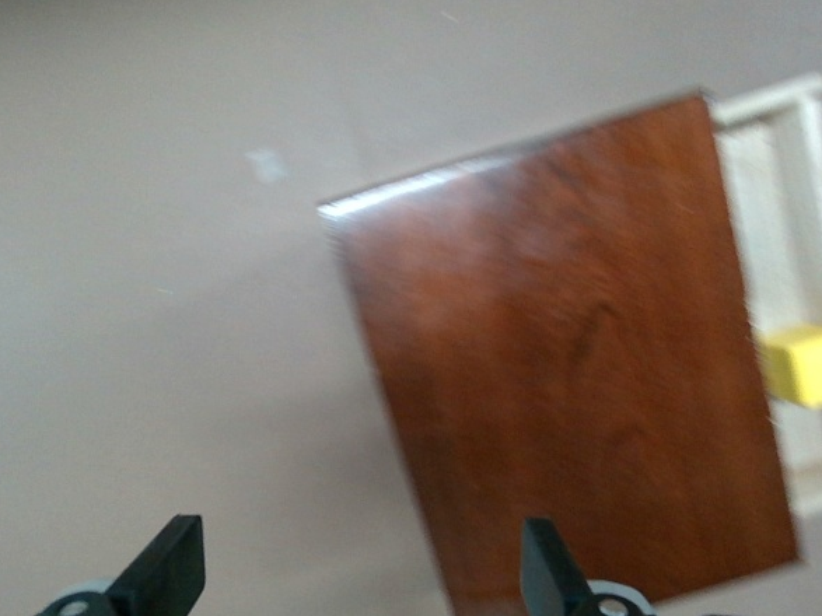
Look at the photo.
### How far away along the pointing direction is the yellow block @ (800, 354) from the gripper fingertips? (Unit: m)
about 0.255 m

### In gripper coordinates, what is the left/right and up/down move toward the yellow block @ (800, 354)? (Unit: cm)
right by 32.3 cm, up by 2.4 cm

